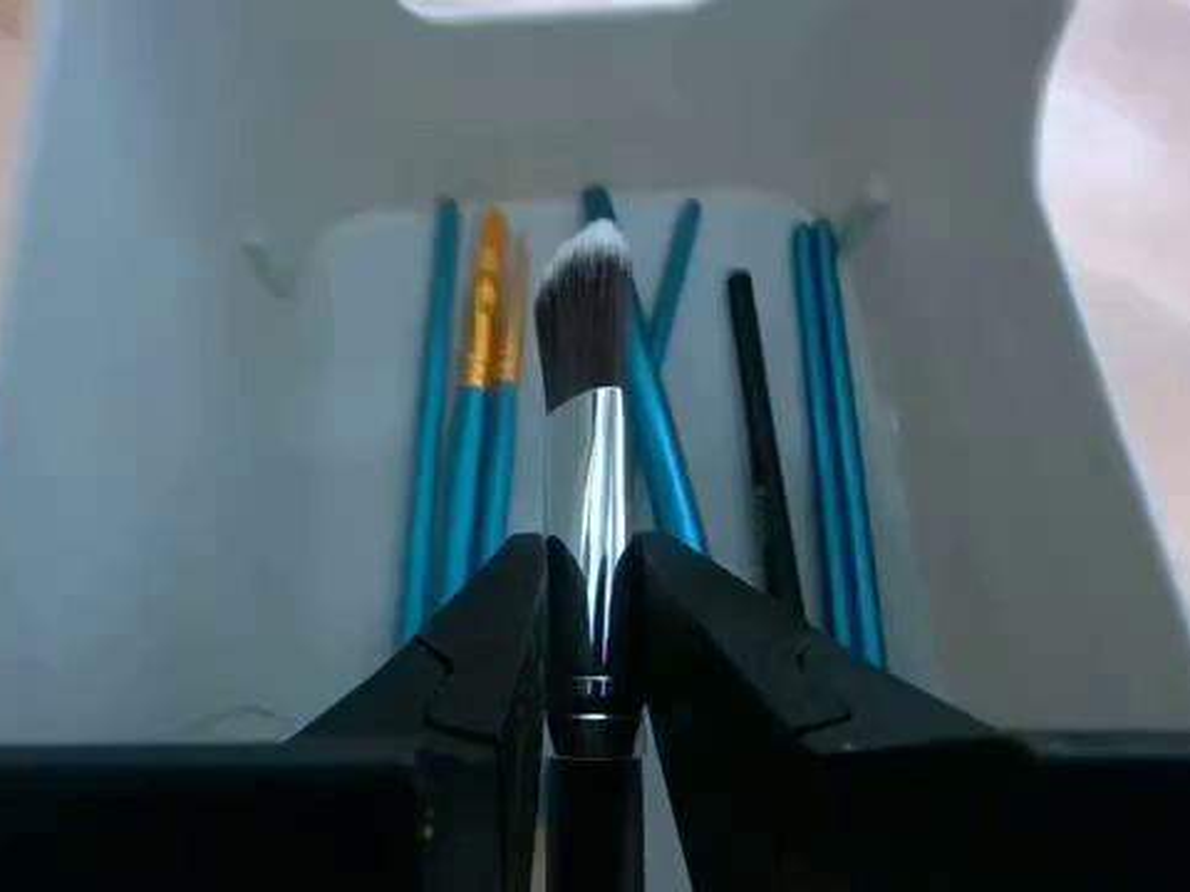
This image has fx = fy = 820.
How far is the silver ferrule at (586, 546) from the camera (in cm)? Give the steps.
Real size ≈ 4.2 cm
Endpoints: (581, 395), (593, 737)
Size in pixels = √((593 - 581)² + (737 - 395)²) = 342 px
Distance = focal length · real size / size in pixels = 820 · 4.2 / 342 = 10.1 cm
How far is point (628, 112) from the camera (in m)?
0.164
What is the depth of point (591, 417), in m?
0.104
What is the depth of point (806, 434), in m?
0.168
